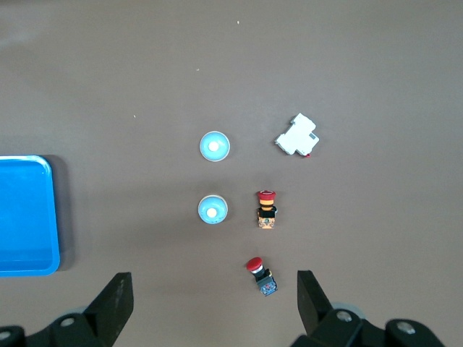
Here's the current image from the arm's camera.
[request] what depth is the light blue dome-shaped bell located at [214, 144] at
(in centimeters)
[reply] 56.5cm, roughly.
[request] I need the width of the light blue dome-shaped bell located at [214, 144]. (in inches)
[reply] Looks like 2.4in.
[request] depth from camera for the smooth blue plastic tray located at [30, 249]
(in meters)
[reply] Close to 0.628m.
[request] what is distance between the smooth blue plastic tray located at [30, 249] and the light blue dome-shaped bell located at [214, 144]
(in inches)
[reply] It comes to 19.1in.
